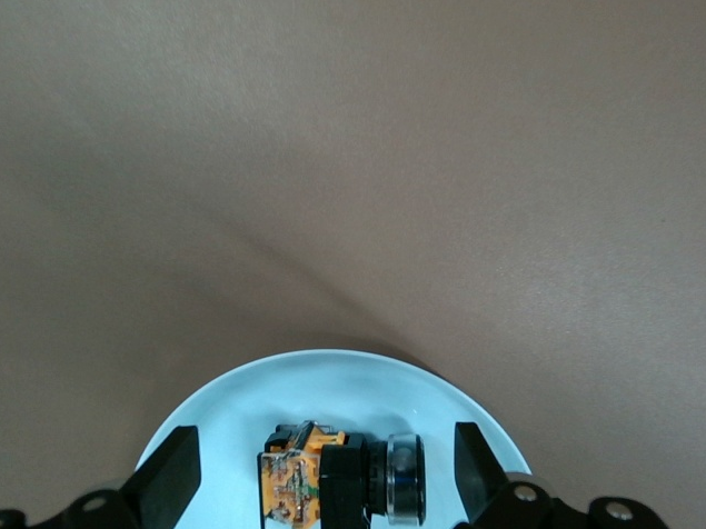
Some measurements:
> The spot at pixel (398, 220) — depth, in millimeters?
Approximately 185 millimeters.
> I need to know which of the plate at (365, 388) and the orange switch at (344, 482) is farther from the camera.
The plate.
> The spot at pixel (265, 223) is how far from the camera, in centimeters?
Approximately 18.9 centimeters.
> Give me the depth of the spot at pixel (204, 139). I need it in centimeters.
Approximately 18.7 centimeters.
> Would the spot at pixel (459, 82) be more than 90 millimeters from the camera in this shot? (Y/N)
Y.
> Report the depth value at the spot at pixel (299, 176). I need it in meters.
Approximately 0.186 meters.
